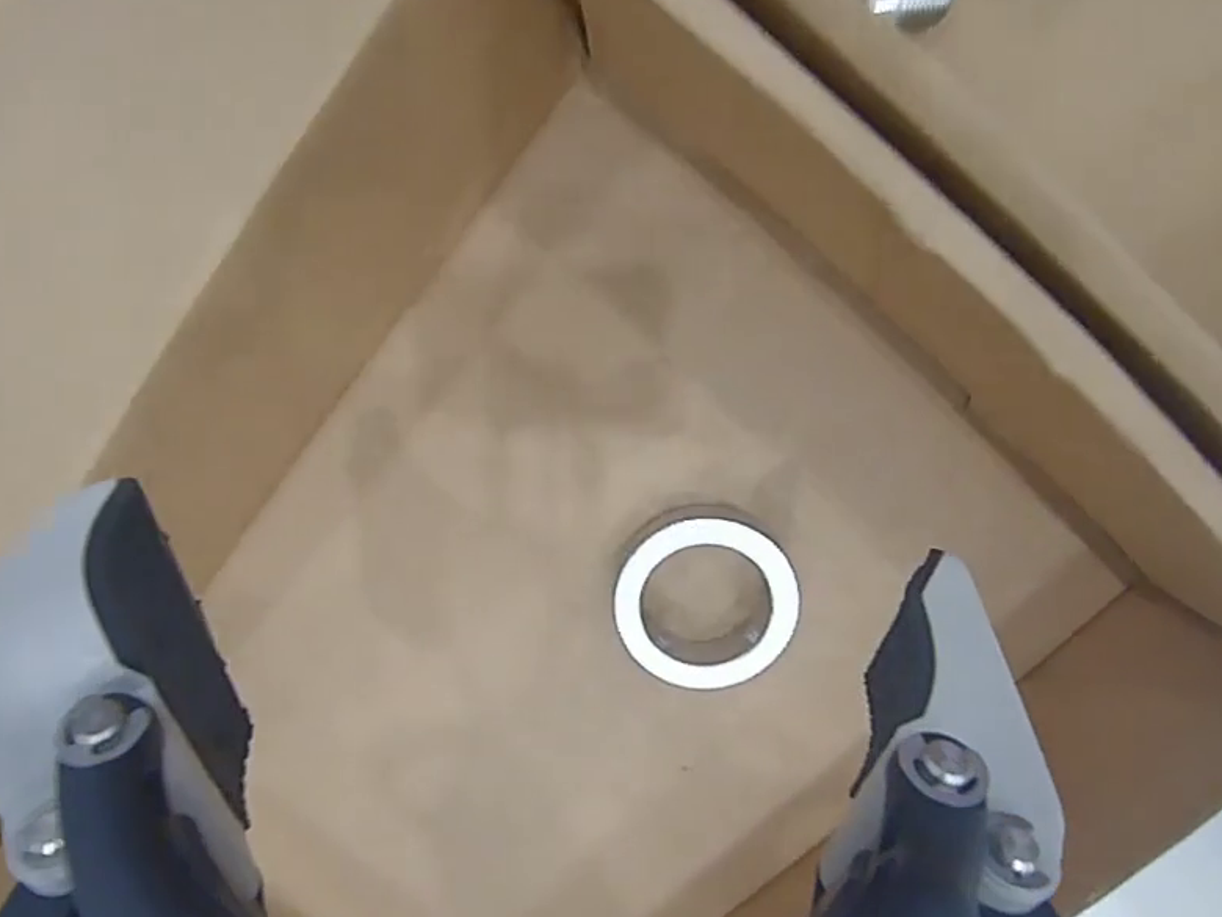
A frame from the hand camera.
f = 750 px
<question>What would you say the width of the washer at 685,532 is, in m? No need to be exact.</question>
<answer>0.05</answer>
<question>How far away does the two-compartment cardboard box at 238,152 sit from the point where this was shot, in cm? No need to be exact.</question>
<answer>14</answer>
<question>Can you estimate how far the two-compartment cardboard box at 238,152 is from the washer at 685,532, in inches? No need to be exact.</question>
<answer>5</answer>
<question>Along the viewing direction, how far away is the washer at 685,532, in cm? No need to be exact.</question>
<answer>20</answer>
